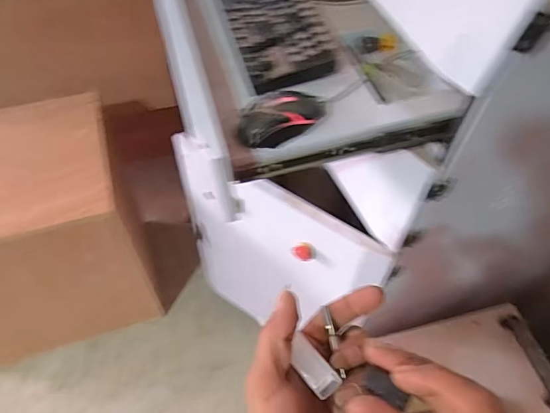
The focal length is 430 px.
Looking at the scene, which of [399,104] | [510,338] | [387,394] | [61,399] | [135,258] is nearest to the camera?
[387,394]

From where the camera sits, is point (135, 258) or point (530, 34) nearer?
point (530, 34)

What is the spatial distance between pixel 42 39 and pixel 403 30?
1.455 metres

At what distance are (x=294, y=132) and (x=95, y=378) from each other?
1264 millimetres

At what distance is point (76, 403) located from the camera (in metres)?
1.363

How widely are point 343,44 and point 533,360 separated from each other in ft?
2.707

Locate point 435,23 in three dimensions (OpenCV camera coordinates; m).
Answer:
(0.184, -0.209, 0.490)

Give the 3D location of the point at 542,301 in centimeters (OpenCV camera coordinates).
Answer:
(77.6, 27.4, 124.3)

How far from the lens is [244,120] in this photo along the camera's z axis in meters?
0.498

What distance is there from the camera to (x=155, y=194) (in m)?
1.835

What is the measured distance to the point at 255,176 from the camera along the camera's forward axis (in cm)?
52.5

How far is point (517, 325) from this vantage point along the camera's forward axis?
100.3cm

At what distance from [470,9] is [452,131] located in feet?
0.479

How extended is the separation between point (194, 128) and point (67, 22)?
137.8cm

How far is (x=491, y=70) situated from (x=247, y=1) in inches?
14.33

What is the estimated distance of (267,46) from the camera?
22.51 inches

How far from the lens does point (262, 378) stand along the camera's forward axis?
28.2cm

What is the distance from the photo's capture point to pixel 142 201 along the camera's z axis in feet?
5.962

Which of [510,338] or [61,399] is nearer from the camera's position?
[510,338]

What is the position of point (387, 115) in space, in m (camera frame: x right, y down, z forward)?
(0.140, -0.114, 0.536)

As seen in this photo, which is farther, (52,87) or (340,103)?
(52,87)

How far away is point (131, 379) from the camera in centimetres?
140.3

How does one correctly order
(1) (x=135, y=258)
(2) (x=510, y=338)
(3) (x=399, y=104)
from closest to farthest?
1. (3) (x=399, y=104)
2. (2) (x=510, y=338)
3. (1) (x=135, y=258)
